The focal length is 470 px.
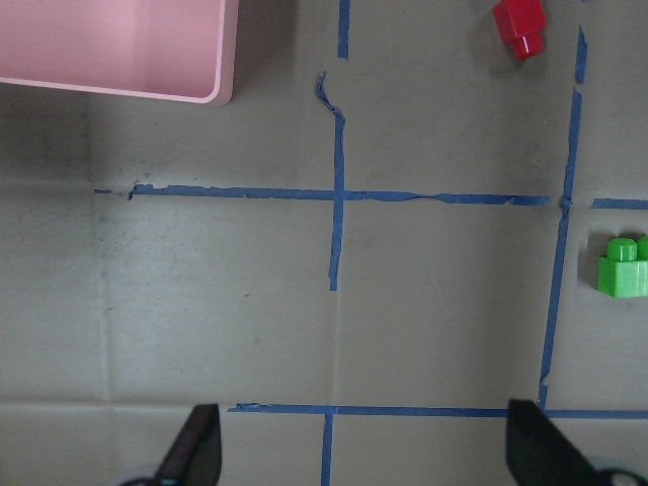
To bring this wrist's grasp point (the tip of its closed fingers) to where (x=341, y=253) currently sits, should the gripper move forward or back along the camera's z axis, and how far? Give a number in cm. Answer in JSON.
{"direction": "forward", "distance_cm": 33.9}

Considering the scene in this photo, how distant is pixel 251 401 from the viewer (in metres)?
0.525

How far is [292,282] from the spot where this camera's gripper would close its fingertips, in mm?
347

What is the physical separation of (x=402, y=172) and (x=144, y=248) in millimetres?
280

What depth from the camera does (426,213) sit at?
493 mm

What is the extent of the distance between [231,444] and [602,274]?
44.6 centimetres

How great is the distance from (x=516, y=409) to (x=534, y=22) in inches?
16.16

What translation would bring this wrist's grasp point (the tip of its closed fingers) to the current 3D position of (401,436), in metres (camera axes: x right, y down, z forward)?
(0.074, 0.163, 0.376)

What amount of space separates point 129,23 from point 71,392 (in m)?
0.394

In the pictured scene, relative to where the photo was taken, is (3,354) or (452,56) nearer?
(452,56)

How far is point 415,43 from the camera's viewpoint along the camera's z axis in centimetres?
46.3

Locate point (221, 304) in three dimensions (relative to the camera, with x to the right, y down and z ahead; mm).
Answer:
(-113, 66, 506)

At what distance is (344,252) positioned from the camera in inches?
19.62

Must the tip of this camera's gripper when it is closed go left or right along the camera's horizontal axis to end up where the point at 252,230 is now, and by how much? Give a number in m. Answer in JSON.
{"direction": "left", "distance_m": 0.089}

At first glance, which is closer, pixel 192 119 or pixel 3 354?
pixel 192 119

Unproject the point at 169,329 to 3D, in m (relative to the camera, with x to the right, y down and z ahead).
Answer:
(-0.169, 0.094, 0.509)

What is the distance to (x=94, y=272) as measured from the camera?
0.497m

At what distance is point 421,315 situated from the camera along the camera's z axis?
51.2 centimetres

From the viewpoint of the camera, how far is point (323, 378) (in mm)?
522

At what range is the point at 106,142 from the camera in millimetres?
474

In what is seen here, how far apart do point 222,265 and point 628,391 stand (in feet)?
1.564

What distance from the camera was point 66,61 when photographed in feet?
1.504

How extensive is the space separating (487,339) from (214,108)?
14.92 inches

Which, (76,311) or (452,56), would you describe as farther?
(76,311)

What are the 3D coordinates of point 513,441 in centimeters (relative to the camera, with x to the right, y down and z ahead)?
(5.6, 5.9, 14.0)
